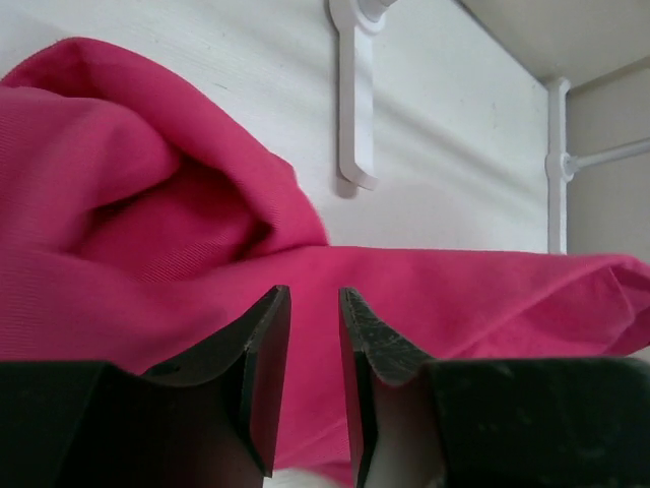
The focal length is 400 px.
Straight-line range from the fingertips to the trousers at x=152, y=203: 0.126 metres.
